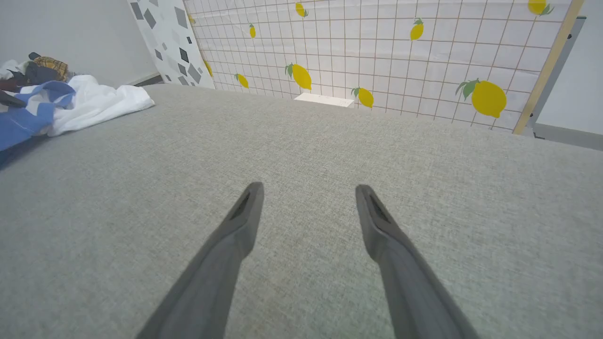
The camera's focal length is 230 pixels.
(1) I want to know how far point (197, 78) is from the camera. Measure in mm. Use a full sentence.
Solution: The camera is separated from point (197, 78) by 1278 mm.
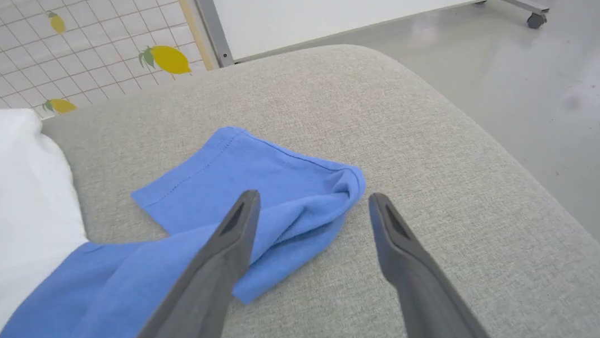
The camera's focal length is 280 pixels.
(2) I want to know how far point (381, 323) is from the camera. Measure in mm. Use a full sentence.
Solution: The camera is separated from point (381, 323) by 137 mm.
